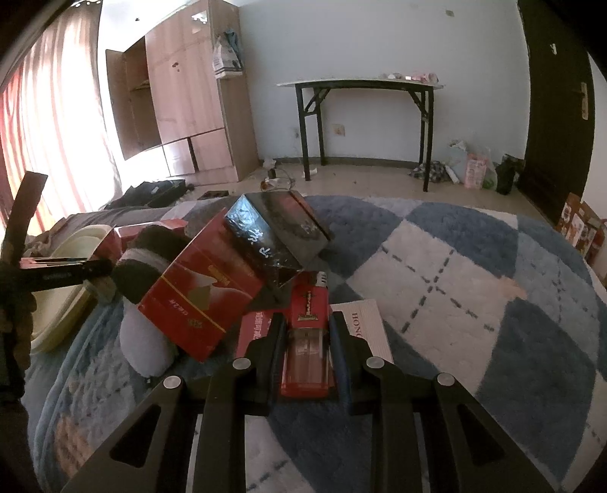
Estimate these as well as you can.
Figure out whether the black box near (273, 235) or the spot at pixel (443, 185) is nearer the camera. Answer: the black box near (273, 235)
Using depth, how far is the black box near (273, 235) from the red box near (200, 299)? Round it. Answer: about 6 centimeters
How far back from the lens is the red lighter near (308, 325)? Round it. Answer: about 12 centimeters
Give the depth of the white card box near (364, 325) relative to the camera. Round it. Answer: about 12 centimeters
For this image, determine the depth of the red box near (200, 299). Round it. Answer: about 13 centimeters
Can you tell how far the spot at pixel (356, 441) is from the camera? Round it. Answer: about 9 centimeters
